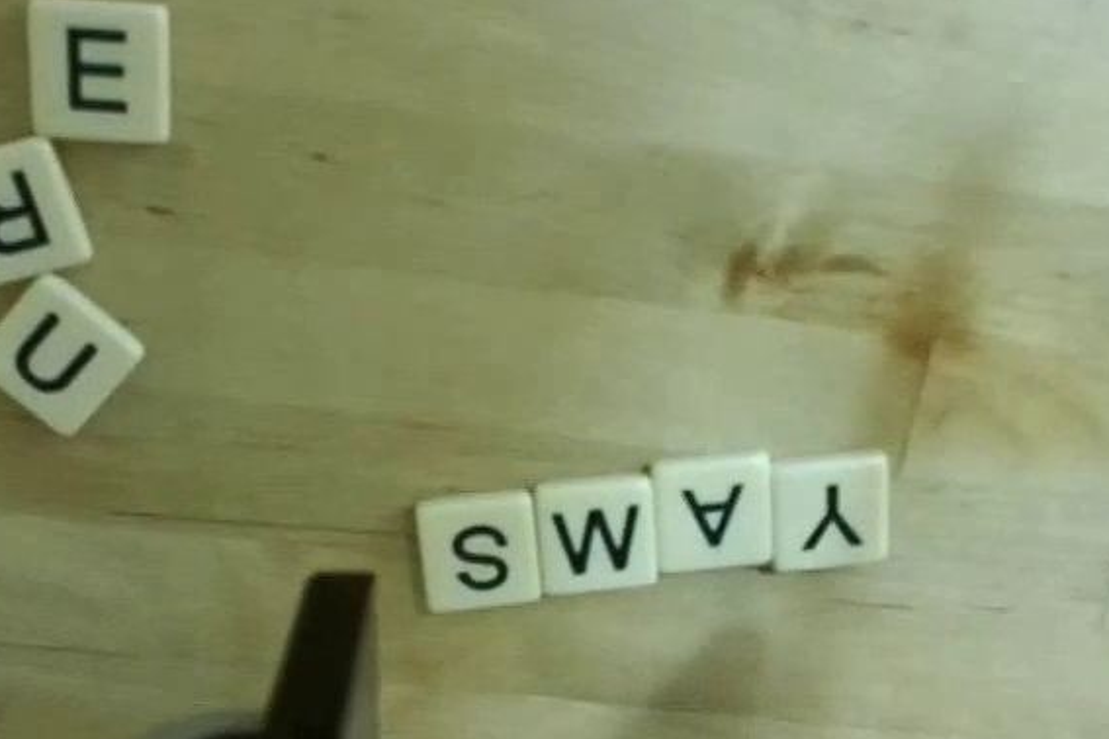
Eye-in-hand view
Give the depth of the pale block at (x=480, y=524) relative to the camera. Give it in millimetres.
About 228 millimetres.
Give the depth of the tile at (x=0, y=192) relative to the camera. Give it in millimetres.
About 203 millimetres.
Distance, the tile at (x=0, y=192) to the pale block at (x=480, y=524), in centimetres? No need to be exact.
About 9 centimetres.
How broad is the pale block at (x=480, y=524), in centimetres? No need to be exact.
About 2 centimetres.
